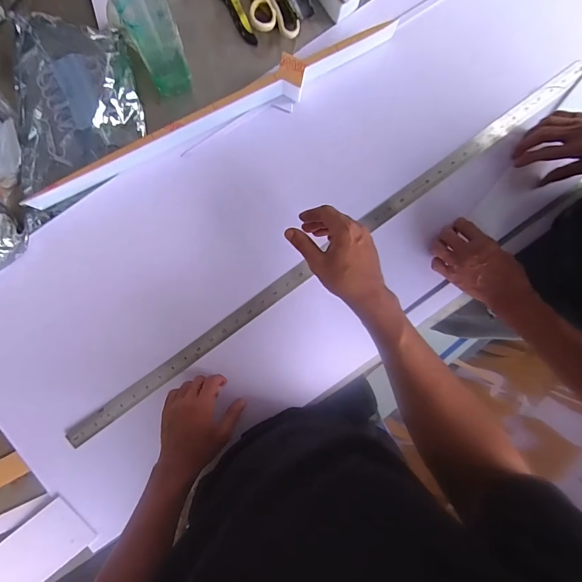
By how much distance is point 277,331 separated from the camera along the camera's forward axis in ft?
1.931

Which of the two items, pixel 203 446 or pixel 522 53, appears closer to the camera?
pixel 203 446

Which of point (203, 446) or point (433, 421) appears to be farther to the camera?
point (203, 446)

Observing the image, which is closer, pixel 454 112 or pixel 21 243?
pixel 21 243

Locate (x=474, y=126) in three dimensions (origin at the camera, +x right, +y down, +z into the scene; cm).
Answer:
(31.5, -28.2, 63.5)

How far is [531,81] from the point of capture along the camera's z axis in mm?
624

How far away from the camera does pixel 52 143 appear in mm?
548

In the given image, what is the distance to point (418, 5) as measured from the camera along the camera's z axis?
600 mm

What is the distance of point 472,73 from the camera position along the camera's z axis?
63.1 centimetres

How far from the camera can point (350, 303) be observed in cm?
40.7

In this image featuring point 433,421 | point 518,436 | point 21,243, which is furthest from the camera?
point 518,436

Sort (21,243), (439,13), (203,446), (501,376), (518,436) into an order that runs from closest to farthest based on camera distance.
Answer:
(203,446)
(21,243)
(439,13)
(518,436)
(501,376)

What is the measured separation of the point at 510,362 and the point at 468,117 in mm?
1026

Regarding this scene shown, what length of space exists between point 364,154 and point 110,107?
0.413 m

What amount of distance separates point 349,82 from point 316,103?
0.070 m

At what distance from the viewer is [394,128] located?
0.641 metres

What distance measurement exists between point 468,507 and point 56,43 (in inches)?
31.37

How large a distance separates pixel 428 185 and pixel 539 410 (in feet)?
2.976

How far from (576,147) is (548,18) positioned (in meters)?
0.257

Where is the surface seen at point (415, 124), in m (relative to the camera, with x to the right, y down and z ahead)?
(0.219, -0.292, 0.646)

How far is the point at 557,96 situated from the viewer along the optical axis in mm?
621

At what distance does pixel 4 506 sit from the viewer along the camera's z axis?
22.61 inches

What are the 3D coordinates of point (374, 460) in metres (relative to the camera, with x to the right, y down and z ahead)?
(0.081, 0.168, 0.350)
